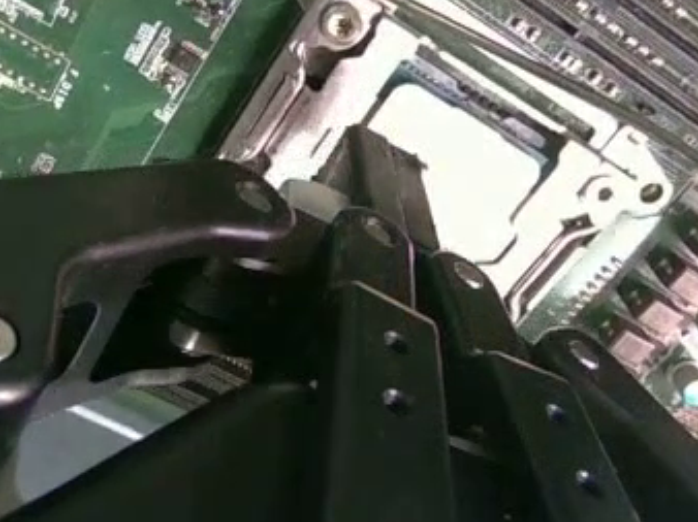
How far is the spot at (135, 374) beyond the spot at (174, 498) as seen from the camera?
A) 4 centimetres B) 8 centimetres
A
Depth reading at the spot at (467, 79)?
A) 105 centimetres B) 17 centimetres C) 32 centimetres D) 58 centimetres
B
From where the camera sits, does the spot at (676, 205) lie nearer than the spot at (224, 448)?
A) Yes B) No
B
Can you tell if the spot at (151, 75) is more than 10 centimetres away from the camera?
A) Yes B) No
A
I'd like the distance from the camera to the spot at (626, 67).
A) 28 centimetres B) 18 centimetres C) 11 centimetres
B
